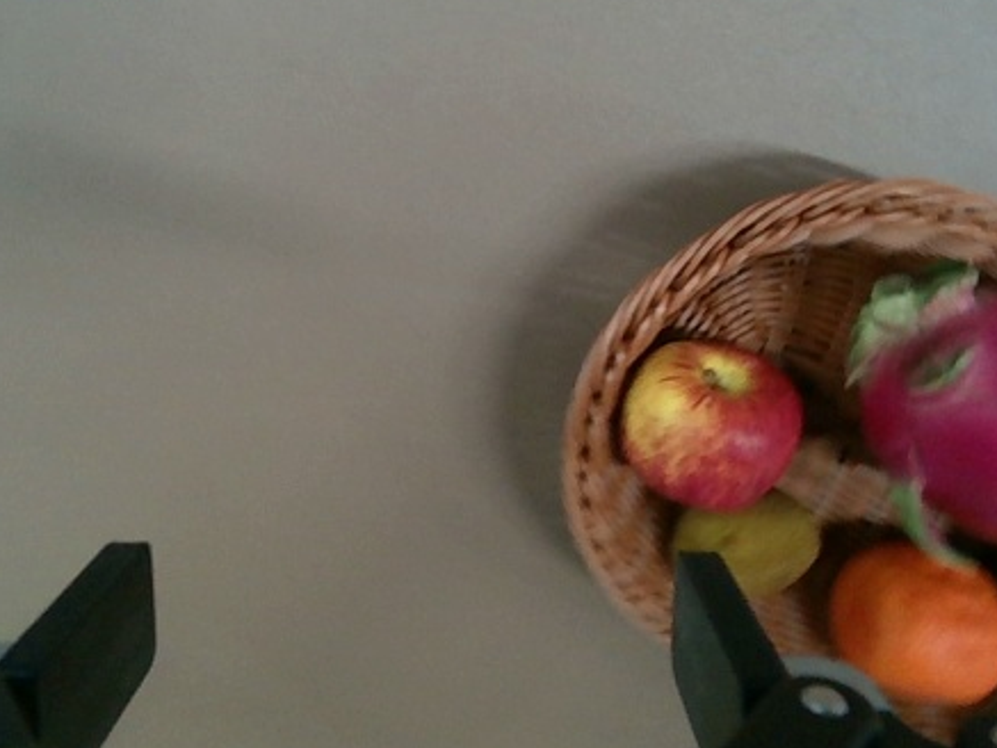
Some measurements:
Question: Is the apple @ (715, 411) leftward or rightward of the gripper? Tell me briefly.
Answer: Going by the photo, right.

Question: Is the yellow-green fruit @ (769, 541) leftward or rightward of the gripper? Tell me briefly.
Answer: Going by the photo, right.

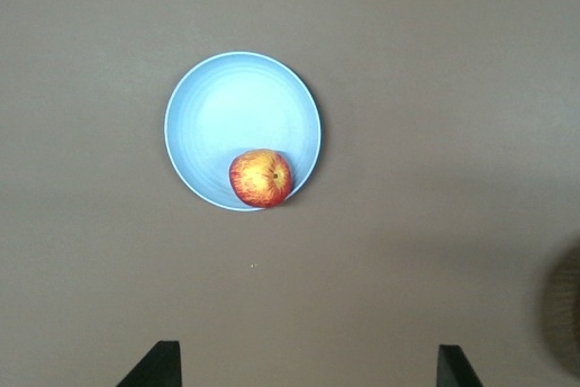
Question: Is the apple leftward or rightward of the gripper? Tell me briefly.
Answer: Going by the photo, left.

